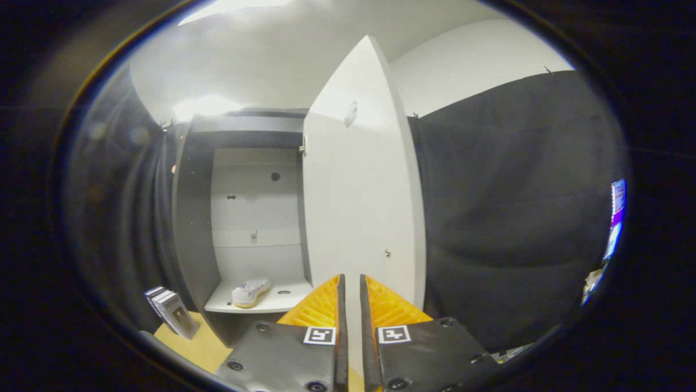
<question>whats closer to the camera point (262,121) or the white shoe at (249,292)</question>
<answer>The white shoe at (249,292)</answer>
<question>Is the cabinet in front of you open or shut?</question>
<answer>The cabinet is open.</answer>
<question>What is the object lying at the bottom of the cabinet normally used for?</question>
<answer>Wearing on a foot</answer>
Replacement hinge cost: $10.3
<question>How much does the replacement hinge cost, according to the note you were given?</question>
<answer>The replacement hinge costs $10.3.</answer>
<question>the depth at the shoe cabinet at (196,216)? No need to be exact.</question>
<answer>43 cm</answer>
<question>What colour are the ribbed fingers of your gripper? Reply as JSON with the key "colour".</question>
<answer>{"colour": "orange"}</answer>
